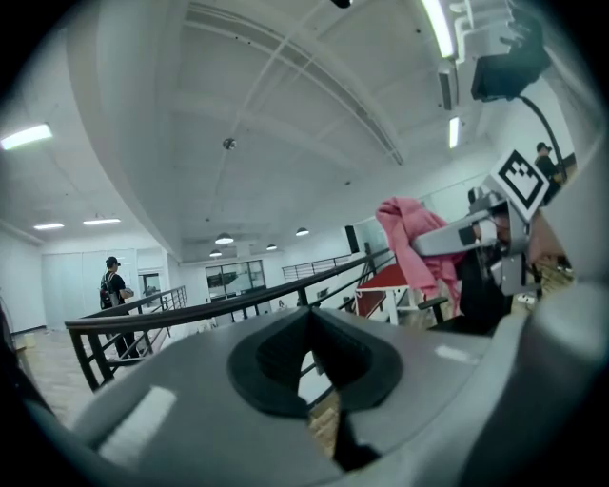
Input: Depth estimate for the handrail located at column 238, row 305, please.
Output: ~736 mm
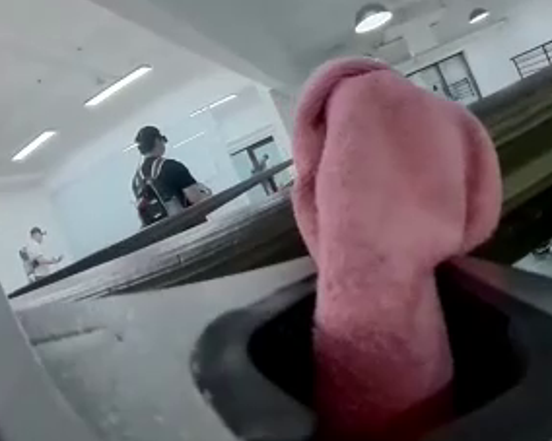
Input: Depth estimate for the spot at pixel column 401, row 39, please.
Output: ~4912 mm
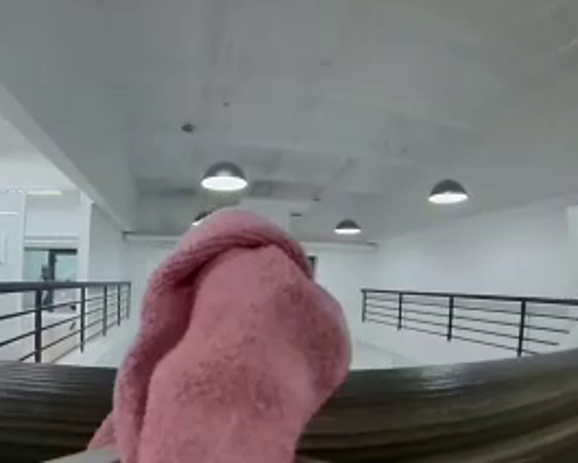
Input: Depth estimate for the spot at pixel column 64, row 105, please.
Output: ~2198 mm
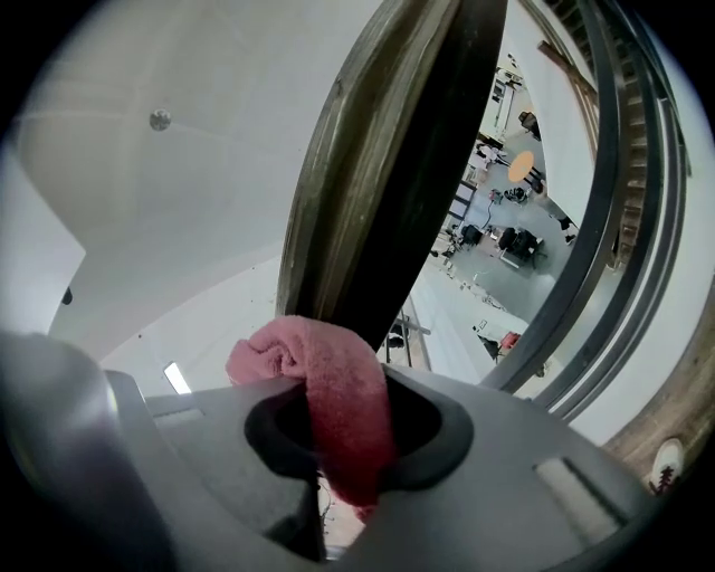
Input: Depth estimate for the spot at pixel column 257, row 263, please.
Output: ~1694 mm
